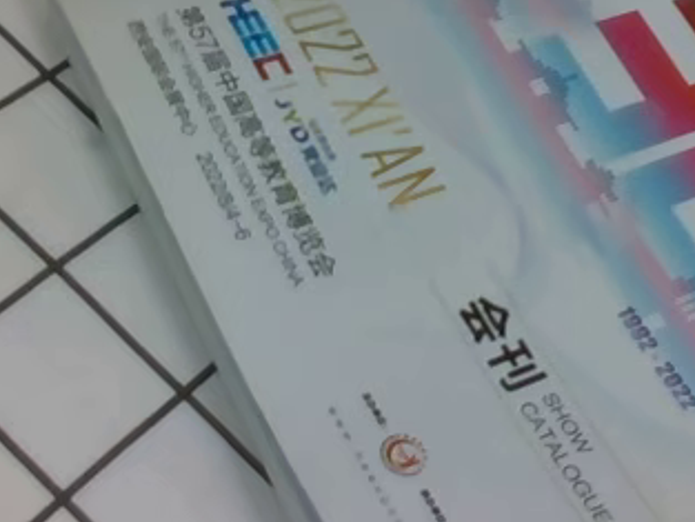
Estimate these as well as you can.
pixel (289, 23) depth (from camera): 39 centimeters
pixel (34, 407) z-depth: 33 centimeters
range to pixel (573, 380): 36 centimeters
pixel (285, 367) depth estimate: 34 centimeters
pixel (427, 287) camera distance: 36 centimeters
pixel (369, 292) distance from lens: 36 centimeters
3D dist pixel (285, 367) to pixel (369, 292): 3 centimeters
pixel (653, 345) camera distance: 37 centimeters
